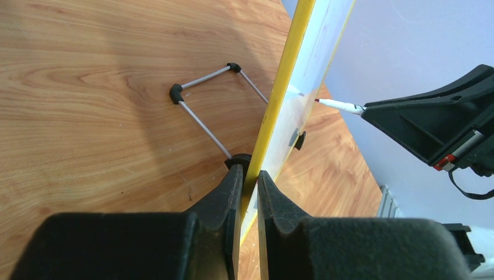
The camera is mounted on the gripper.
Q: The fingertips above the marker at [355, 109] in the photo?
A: no
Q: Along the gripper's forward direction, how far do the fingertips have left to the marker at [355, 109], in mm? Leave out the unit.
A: 120
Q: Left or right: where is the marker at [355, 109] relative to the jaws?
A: right
